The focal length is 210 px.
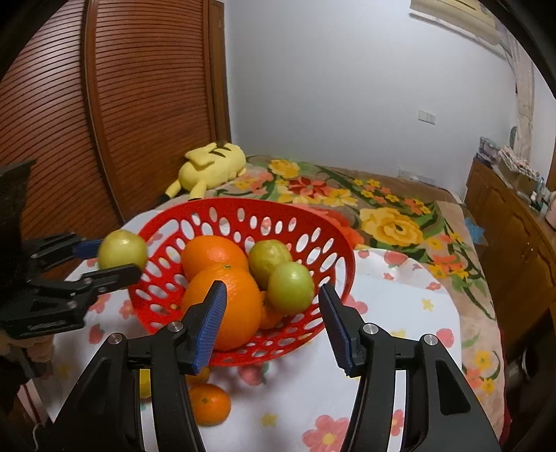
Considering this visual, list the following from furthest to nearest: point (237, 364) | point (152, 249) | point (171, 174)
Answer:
point (171, 174) > point (152, 249) > point (237, 364)

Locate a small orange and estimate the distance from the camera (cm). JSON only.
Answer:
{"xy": [209, 403], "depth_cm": 14.2}

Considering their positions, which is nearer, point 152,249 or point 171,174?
point 152,249

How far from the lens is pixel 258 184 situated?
111.4 centimetres

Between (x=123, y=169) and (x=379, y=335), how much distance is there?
3.099 feet

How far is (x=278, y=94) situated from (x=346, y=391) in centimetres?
217.1

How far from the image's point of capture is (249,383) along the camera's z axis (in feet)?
0.626

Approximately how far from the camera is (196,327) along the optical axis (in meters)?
0.080

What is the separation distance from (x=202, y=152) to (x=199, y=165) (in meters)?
0.106

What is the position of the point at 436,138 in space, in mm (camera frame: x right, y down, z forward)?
(1482, -832, 1375)

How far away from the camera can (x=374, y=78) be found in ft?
4.356

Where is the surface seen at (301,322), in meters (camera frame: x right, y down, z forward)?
(0.029, 0.094, 0.203)

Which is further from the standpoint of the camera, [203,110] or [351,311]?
[203,110]

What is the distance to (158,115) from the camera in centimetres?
77.0

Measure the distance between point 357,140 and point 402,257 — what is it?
158.6cm

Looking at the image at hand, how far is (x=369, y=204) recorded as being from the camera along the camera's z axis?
98.0cm

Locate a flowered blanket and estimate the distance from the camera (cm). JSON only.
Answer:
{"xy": [393, 216], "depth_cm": 89.9}

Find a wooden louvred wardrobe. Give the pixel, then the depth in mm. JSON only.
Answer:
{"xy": [139, 104], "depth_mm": 653}

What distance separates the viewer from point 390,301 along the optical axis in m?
0.263

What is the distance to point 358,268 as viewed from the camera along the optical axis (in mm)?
533

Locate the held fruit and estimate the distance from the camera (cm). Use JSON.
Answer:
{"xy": [122, 253], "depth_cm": 14.5}
